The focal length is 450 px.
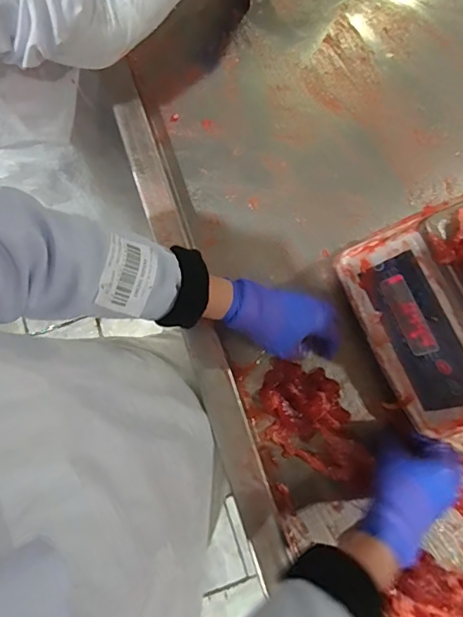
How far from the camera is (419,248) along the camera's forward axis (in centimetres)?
46.8

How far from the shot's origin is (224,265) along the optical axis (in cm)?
58.4

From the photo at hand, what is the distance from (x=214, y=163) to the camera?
0.59m

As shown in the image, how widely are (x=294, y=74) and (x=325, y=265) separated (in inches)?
11.50

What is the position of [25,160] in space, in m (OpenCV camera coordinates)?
(-0.325, -0.240, 0.669)

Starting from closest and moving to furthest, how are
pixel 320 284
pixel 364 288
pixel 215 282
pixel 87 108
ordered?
1. pixel 215 282
2. pixel 364 288
3. pixel 320 284
4. pixel 87 108

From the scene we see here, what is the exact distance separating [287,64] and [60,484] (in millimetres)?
625

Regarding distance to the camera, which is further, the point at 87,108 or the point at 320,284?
the point at 87,108

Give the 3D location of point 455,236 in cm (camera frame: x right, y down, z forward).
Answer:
(21.5, -7.6, 43.3)

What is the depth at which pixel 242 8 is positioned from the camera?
0.61 meters

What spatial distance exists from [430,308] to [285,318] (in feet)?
0.50

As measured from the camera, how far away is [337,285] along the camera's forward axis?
0.58 m

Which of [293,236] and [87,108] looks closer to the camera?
[293,236]

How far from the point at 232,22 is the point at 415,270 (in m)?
0.45

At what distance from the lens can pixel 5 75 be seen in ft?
1.65

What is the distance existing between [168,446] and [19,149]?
526 millimetres

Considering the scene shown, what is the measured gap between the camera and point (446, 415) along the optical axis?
0.51 m

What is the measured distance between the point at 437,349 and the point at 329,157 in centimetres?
29.3

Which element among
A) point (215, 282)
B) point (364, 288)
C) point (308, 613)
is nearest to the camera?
point (308, 613)

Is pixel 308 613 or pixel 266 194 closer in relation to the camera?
pixel 308 613

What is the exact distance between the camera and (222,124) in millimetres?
600

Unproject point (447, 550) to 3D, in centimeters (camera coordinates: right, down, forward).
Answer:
(24.1, 25.7, 56.8)

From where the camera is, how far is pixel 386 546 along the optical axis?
449 mm
